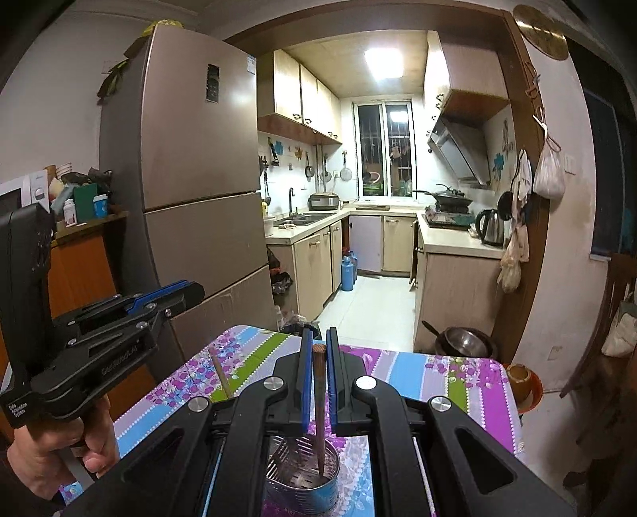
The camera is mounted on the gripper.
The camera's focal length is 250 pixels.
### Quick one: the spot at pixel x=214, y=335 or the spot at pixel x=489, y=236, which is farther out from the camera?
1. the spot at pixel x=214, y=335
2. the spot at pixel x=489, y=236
2

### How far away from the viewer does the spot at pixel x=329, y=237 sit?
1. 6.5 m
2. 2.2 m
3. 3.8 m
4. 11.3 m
2

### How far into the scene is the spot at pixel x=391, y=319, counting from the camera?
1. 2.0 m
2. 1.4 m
1

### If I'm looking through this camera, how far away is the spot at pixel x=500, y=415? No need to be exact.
0.3 m

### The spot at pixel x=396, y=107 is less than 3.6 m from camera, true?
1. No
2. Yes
2

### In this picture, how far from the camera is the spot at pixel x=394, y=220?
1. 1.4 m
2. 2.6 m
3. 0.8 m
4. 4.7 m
2

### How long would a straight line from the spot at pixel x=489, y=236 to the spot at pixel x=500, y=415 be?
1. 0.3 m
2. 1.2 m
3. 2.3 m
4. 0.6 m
2

